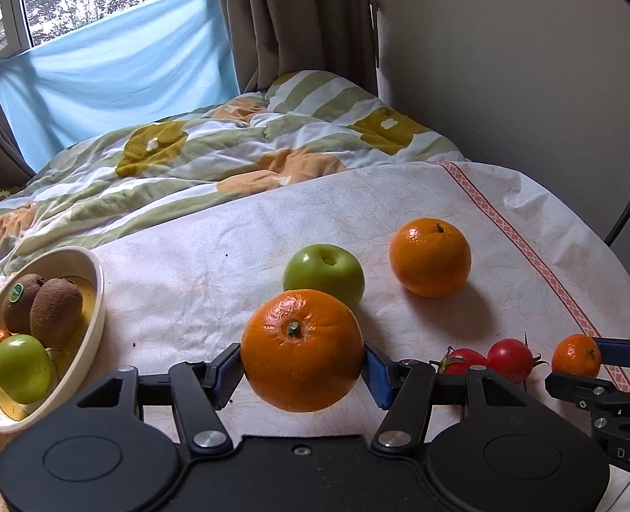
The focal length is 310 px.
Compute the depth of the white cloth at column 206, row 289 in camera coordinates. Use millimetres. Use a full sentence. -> The camera is separated from the white cloth at column 206, row 289 by 241 millimetres.
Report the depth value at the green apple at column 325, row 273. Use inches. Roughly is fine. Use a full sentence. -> The green apple at column 325, row 273 has a depth from the camera of 7 inches.
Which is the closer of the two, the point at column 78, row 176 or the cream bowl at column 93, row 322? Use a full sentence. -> Looking at the point at column 78, row 176 and the cream bowl at column 93, row 322, what sits nearer the lens is the cream bowl at column 93, row 322.
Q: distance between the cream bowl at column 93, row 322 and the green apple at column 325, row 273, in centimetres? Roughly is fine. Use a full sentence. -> The direct distance between the cream bowl at column 93, row 322 and the green apple at column 325, row 273 works out to 17 centimetres.
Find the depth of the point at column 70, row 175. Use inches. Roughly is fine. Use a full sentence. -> The point at column 70, row 175 appears at a camera distance of 34 inches.
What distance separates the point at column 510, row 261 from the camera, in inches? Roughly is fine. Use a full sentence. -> From the viewpoint of this photo, the point at column 510, row 261 is 10 inches away.
